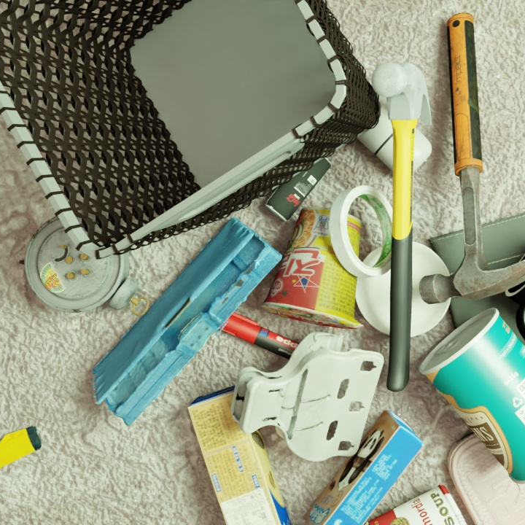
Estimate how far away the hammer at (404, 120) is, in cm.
66.0
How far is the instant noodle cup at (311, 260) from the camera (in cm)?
70.1
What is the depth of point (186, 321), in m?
0.664
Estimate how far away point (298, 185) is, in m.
0.714
